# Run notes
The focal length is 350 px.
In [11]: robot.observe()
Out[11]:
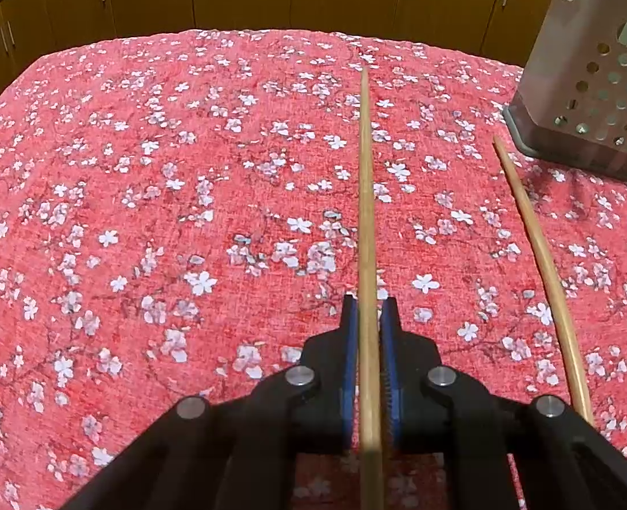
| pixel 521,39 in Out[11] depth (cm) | 101 |
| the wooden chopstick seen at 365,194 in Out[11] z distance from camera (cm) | 16 |
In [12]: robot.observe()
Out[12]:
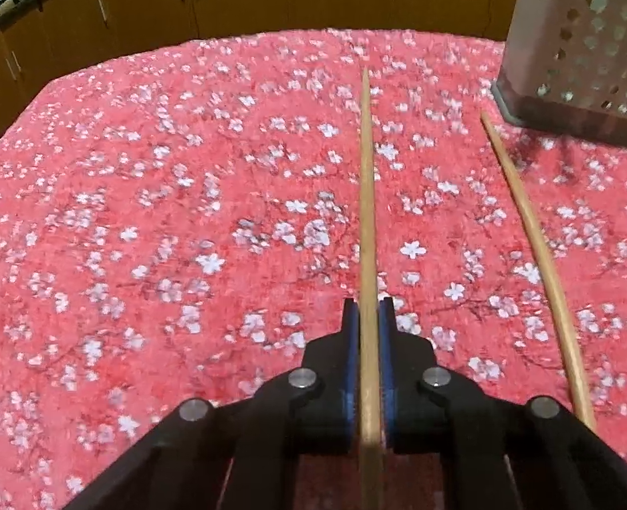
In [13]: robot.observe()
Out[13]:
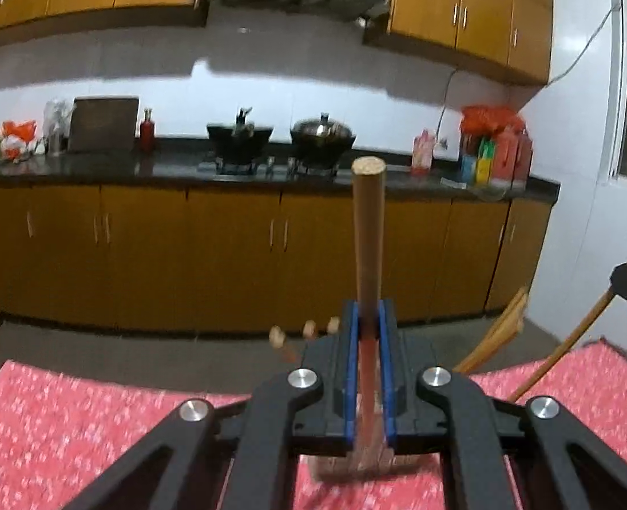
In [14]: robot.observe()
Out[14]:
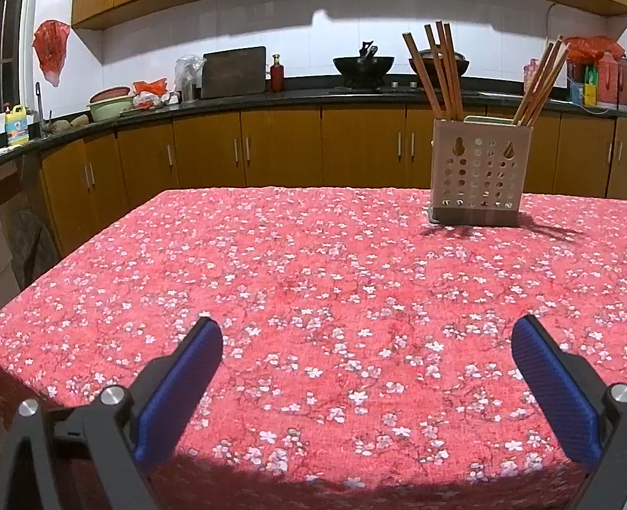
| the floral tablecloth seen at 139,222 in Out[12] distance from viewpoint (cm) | 17 |
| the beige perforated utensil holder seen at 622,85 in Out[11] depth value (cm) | 13 |
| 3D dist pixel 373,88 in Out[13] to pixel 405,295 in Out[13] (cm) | 114 |
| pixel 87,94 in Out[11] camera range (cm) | 22 |
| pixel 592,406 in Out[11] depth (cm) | 10 |
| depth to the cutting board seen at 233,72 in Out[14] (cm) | 186 |
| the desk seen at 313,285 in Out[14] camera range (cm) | 34 |
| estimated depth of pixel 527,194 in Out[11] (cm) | 17 |
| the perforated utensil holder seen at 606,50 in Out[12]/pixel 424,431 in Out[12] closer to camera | pixel 424,431 in Out[12] |
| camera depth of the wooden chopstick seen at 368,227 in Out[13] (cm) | 9 |
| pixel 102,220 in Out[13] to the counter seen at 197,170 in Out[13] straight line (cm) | 46 |
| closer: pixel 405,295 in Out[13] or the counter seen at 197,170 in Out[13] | counter seen at 197,170 in Out[13] |
